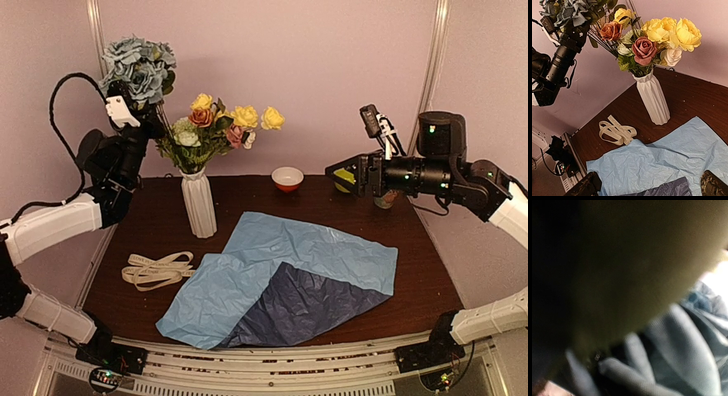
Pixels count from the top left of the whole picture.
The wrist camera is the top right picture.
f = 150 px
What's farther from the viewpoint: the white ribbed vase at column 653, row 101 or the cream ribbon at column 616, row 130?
the cream ribbon

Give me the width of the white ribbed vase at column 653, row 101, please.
approximately 3.0in

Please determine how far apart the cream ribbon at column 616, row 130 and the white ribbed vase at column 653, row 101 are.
approximately 9.9in

